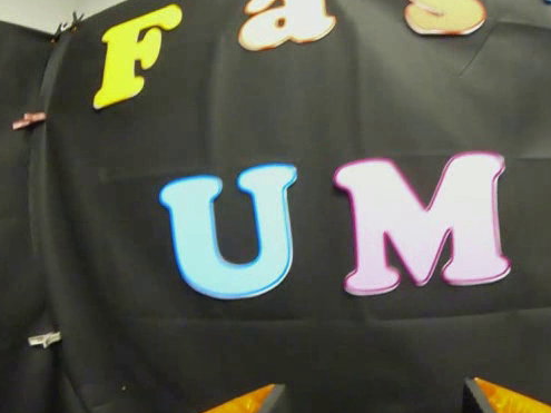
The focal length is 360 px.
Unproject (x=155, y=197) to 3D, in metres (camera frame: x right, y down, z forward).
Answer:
(-0.271, -0.027, 0.767)

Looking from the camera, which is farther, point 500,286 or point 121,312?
point 121,312

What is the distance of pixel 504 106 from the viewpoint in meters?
0.551

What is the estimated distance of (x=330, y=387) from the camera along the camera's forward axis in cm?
64.3

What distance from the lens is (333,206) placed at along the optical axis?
2.122 feet

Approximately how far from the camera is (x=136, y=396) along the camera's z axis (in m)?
0.802

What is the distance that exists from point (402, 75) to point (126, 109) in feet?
2.081

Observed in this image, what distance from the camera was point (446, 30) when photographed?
23.41 inches

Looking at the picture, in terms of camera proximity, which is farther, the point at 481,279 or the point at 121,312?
the point at 121,312

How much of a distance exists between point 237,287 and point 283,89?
45.5 cm

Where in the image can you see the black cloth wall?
(366, 330)

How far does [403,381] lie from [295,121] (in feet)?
2.038

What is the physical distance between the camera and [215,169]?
720mm

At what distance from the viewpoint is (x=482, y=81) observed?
0.564 meters

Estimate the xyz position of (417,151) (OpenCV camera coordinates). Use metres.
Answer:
(0.248, -0.116, 0.598)

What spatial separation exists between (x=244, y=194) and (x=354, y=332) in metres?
0.370

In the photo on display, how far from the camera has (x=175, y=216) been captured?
749 mm
